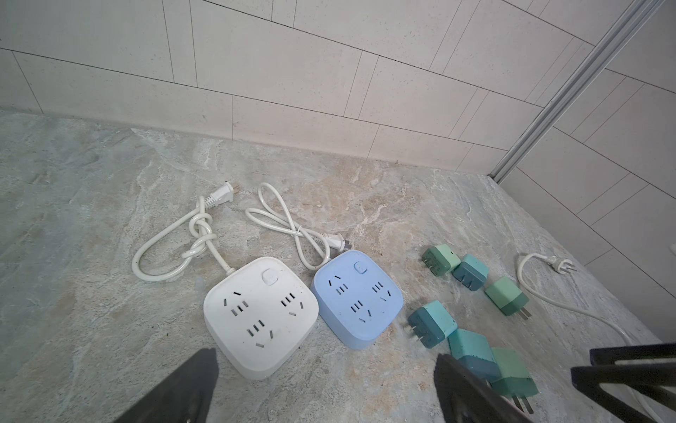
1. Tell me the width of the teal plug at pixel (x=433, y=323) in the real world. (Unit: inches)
Just about 1.9 inches.
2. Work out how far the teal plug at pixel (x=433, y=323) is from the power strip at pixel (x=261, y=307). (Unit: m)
About 0.205 meters.
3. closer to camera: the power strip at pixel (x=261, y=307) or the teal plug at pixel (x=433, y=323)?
That would be the power strip.
